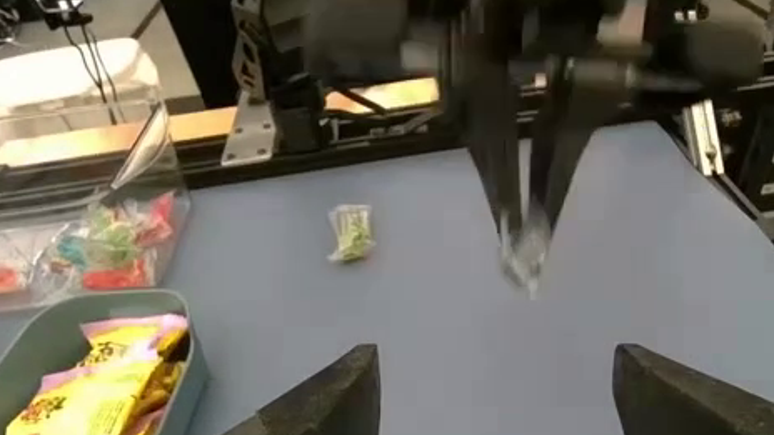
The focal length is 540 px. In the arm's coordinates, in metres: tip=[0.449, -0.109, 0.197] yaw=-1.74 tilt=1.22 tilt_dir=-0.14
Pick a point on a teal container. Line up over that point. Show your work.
Teal container: pixel (49, 347)
Where the gripper would land: below the image
Error right in the image ≈ -0.277 m
Error up in the image ≈ 0.164 m
Image right, in the arm's axes = (cos(yaw), sin(yaw)) = (cos(-1.74), sin(-1.74)) = (-0.168, -0.986)
Image up, in the arm's axes = (-sin(yaw), cos(yaw)) = (0.986, -0.168)
Move = error right · image right + error up · image up = -0.277 · (-0.168, -0.986) + 0.164 · (0.986, -0.168) = (0.208, 0.246) m
New position = tip + move = (0.449, -0.109) + (0.208, 0.246) = (0.657, 0.137) m
Distance to move = √(0.208² + 0.246²) = 0.322 m
Lined up already (within 0.02 m)? 0.322 ≥ 0.02, so no
